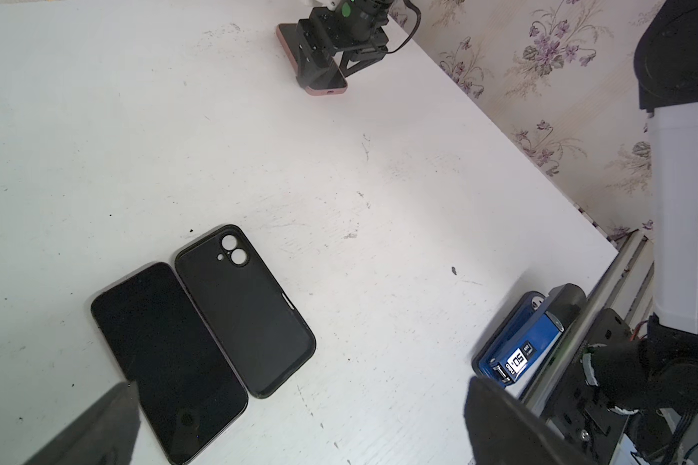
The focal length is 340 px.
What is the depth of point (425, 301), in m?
0.39
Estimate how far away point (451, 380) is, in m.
0.35
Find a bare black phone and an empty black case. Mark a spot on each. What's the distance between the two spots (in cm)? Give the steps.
Bare black phone: pixel (168, 363), depth ≈ 28.6 cm
Empty black case: pixel (247, 310), depth ≈ 32.7 cm
Difference across the image ≈ 6.6 cm
Depth difference = 32.7 - 28.6 = 4.1 cm
Distance = sqrt(difference across the image^2 + depth difference^2) = sqrt(6.6^2 + 4.1^2) = 7.8 cm
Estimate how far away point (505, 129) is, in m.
0.70
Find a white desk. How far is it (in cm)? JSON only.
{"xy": [12, 118], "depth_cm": 36.1}
